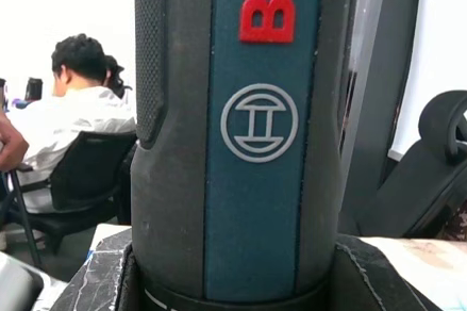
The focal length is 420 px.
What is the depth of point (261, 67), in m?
0.061
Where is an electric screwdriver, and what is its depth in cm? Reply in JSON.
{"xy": [244, 20], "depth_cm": 5.9}
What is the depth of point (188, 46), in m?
0.061
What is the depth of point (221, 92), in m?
0.062
